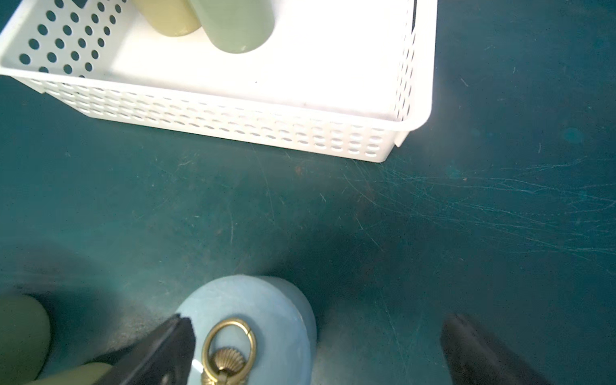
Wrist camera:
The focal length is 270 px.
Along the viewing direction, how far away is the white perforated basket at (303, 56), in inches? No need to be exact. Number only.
12

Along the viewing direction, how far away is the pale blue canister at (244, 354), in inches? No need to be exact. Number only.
5

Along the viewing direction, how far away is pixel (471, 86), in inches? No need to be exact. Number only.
11

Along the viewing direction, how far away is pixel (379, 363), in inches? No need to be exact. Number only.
8

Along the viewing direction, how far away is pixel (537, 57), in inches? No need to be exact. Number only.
11

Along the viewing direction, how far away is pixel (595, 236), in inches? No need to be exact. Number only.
9

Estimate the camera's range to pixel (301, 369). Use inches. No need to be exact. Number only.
6

